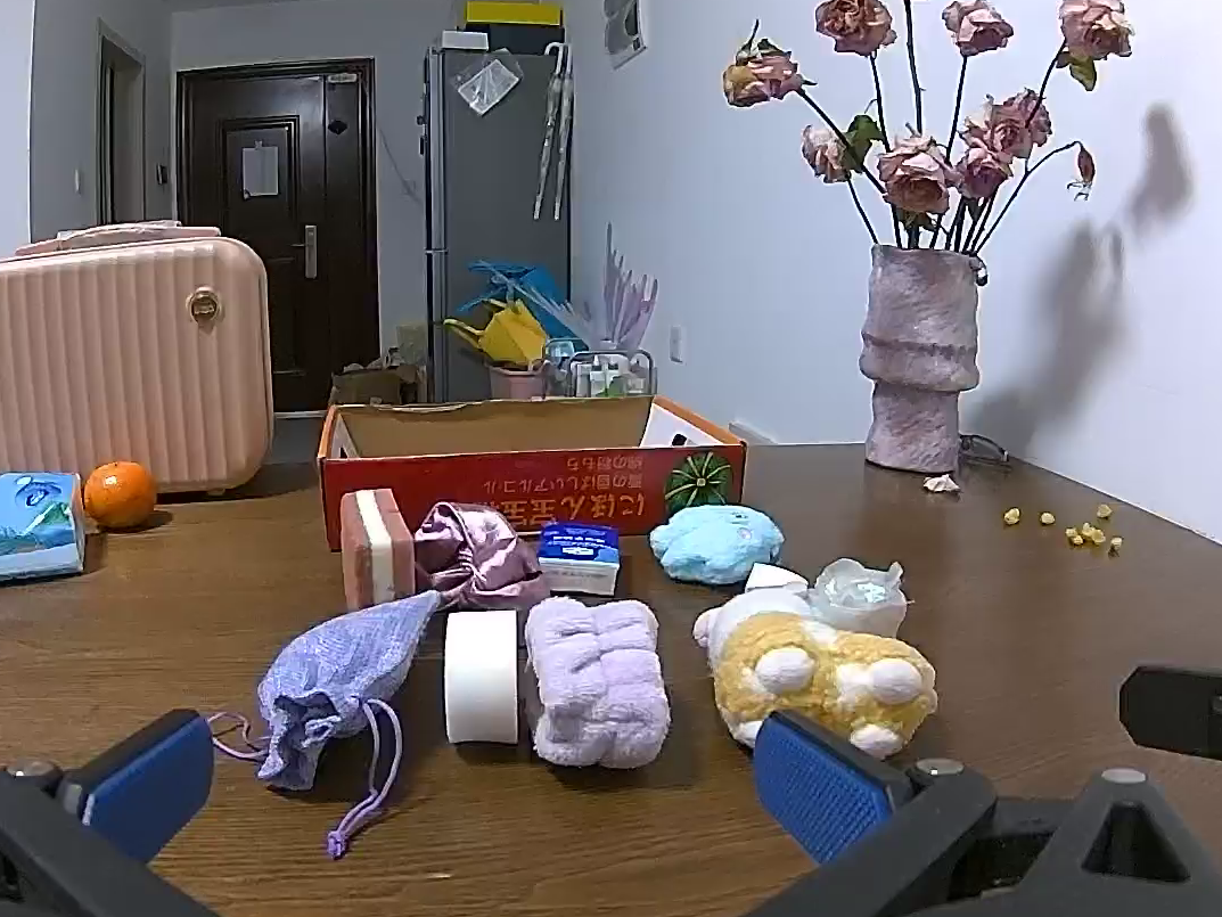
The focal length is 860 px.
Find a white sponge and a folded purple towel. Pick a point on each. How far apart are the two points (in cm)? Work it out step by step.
White sponge: pixel (483, 676), depth ≈ 35.6 cm
Folded purple towel: pixel (597, 681), depth ≈ 34.3 cm
Difference across the image ≈ 4.7 cm
Depth difference = 35.6 - 34.3 = 1.3 cm
Total distance = √(difference across the image² + depth difference²) = √(4.7² + 1.3²) = 4.9 cm
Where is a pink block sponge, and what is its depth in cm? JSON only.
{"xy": [375, 545], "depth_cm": 44.5}
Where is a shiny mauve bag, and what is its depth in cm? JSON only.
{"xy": [475, 556], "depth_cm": 48.5}
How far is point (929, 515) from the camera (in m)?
0.699
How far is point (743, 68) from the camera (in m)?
0.636
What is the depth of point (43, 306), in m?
0.681
